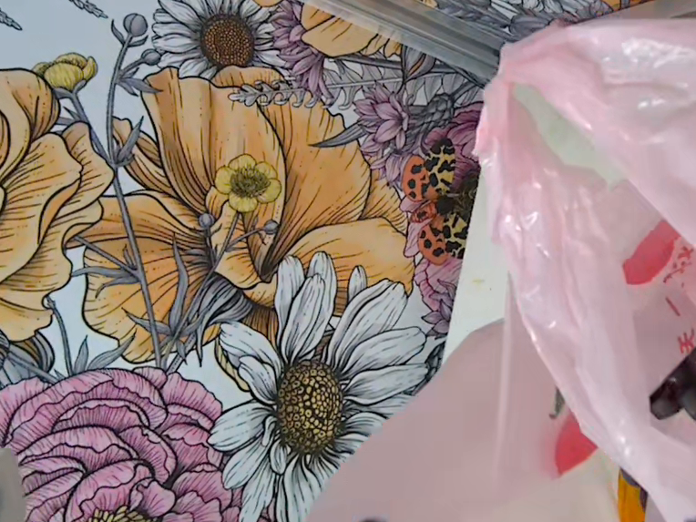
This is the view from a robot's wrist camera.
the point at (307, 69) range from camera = 0.736 m
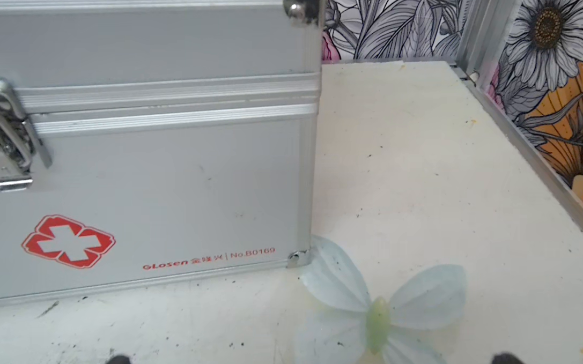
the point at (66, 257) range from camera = 0.194 m
